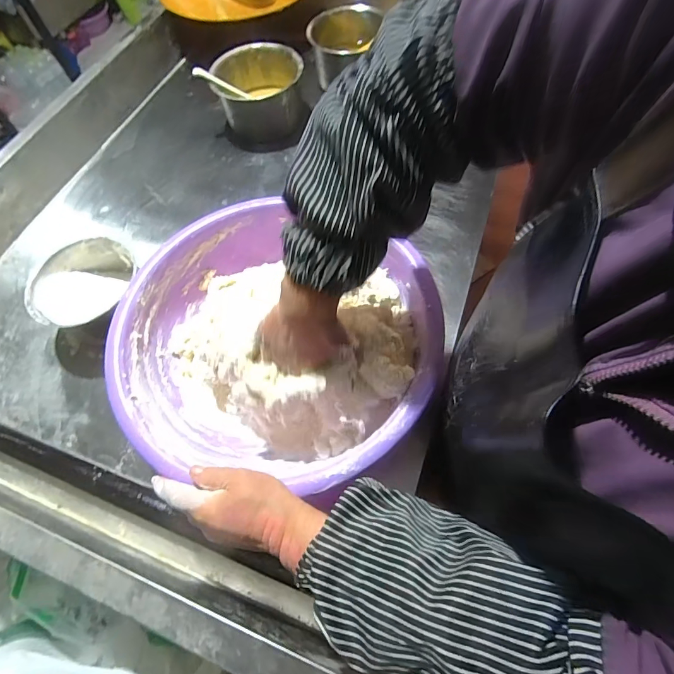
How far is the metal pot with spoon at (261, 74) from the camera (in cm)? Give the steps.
Edges: (258, 42), (258, 144)
Physical span parallel to the image plane ≈ 20.6 cm
Span in the image = 144 - 42 = 102 px
Focal length ≈ 400 px
Depth = focal length · physical span / span in the image = 400 · 20.6 / 102 = 80.8 cm
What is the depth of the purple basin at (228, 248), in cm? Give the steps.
Edges: (104, 350), (443, 350)
Physical span parallel to the image plane ≈ 40.8 cm
Span in the image = 443 - 104 = 339 px
Depth = focal length · physical span / span in the image = 400 · 40.8 / 339 = 48.1 cm
